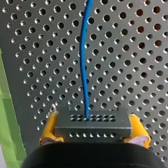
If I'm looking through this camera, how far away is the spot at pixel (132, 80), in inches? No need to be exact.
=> around 11 in
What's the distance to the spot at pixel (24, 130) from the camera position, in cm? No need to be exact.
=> around 35 cm
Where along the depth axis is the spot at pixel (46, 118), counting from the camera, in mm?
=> around 332 mm
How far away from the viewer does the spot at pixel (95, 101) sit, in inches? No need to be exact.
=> around 12 in
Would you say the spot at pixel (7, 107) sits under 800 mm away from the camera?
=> yes
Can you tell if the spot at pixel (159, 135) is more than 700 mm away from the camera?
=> no
